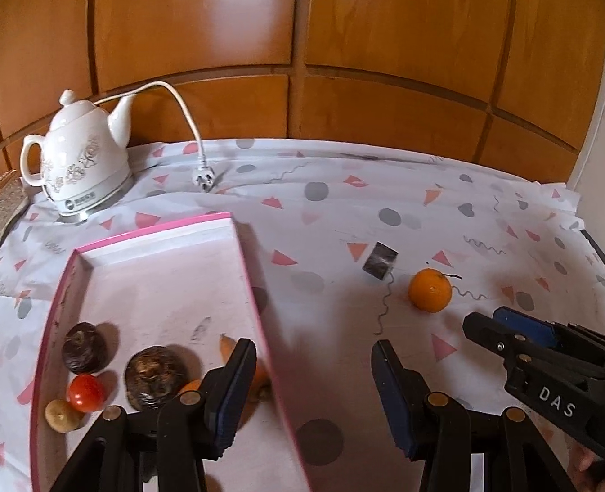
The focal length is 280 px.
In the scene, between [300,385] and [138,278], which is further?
[138,278]

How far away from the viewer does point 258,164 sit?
16.94 inches

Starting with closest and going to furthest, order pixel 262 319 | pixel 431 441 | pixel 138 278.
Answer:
pixel 431 441 < pixel 262 319 < pixel 138 278

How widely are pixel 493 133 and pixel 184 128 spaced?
0.612 meters

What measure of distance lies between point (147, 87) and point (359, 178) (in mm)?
400

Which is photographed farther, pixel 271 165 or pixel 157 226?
pixel 271 165

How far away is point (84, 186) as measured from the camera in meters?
0.299

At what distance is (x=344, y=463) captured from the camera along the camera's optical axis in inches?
5.06

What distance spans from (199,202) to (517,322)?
336 millimetres

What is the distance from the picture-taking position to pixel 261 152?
17.21 inches

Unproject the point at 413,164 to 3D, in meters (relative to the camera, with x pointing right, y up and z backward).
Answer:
(0.199, 0.151, -0.460)

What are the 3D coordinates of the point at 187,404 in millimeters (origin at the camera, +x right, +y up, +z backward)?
(-36, -48, -69)

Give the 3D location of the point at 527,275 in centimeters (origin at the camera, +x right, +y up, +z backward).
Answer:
(30.4, -3.2, -28.1)

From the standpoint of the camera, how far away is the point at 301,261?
272 mm

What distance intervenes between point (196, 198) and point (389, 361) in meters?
0.285

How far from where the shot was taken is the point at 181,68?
36.5 centimetres

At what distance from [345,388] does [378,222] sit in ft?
0.718

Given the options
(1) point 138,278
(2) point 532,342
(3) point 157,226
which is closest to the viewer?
(2) point 532,342

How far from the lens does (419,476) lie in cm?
11.7

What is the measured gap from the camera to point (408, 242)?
312 millimetres

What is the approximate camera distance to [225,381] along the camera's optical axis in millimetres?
84

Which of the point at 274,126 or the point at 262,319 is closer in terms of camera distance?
the point at 262,319

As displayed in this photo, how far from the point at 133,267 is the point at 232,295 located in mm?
118
